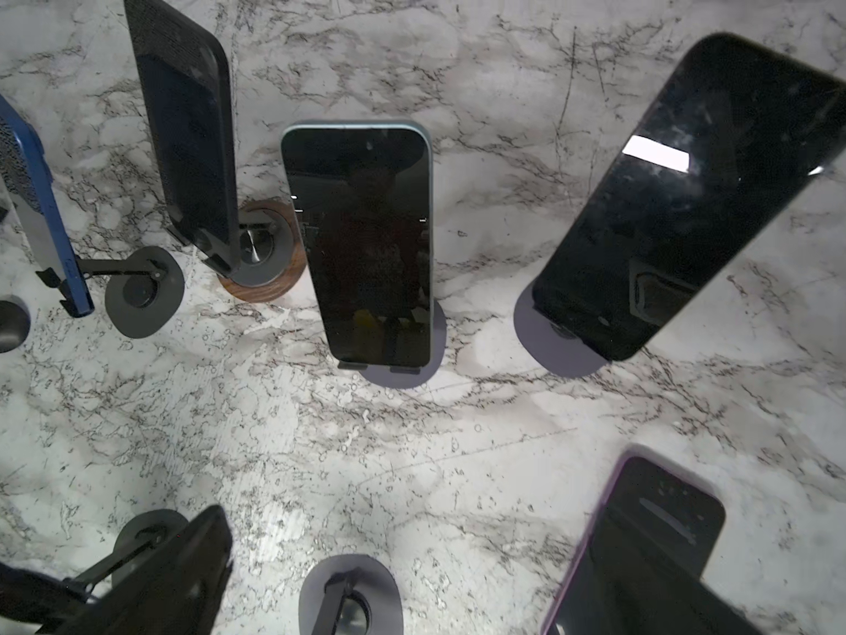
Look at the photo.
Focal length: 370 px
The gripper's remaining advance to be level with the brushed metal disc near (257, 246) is 0.269 metres.
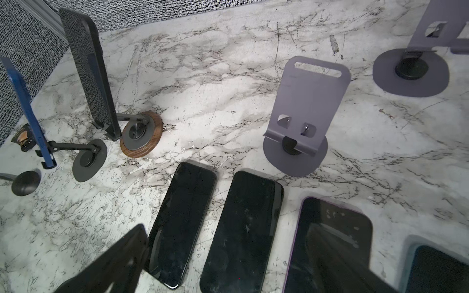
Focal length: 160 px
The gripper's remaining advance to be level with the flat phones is 0.081 metres.
